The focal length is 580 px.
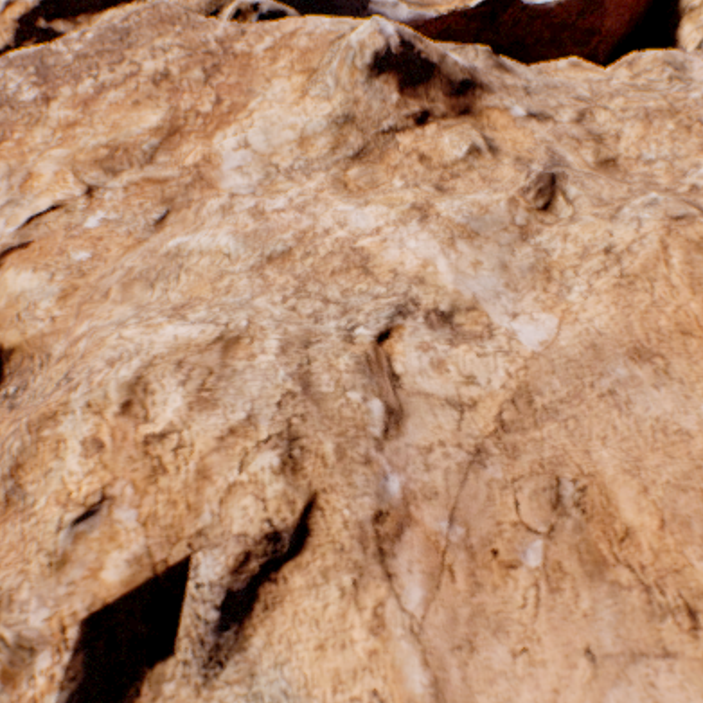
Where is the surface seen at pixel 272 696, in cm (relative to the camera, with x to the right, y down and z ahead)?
(-151, 670, 1070)

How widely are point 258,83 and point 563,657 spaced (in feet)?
80.0

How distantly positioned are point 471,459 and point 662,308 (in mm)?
6634

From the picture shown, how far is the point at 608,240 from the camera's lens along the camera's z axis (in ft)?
54.1

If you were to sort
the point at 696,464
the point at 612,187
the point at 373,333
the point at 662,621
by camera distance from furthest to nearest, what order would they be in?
the point at 612,187 > the point at 373,333 > the point at 696,464 > the point at 662,621

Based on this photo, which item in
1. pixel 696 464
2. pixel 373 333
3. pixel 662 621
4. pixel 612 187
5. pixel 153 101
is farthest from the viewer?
pixel 153 101

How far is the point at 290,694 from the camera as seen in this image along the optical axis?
1048 centimetres

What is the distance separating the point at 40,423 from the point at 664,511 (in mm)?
14184

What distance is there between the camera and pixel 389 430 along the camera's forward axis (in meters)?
13.1

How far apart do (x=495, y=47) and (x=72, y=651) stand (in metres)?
35.4

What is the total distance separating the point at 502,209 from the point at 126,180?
13787 mm

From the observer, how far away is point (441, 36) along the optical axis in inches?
1254

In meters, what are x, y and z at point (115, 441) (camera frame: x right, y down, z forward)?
(-5.04, 2.03, 13.01)

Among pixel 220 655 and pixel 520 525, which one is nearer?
pixel 220 655

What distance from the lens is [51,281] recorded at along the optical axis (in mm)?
19665

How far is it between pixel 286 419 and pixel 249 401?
1.04 metres

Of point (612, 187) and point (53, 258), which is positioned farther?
point (53, 258)

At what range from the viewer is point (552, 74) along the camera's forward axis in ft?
93.0

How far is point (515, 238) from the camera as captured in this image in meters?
18.0

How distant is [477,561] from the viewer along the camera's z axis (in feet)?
38.6

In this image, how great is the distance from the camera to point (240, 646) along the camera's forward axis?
447 inches

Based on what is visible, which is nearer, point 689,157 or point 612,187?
point 612,187

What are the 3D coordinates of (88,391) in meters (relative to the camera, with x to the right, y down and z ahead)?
(-5.84, 0.99, 13.74)
